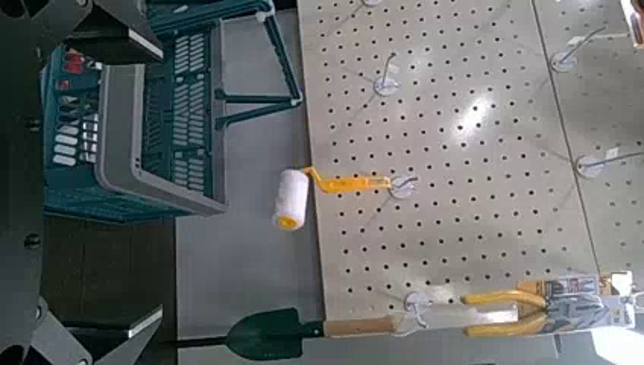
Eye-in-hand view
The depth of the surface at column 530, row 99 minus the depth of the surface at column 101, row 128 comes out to 10.6 in.
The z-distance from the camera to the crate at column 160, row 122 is 18.4 in.
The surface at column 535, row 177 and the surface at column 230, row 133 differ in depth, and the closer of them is the surface at column 535, row 177.
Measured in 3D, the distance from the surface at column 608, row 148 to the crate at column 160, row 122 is 26.2 in.
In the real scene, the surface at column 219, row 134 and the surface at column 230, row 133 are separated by 5.9 in, point to point.
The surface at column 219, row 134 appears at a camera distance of 17.9 in.
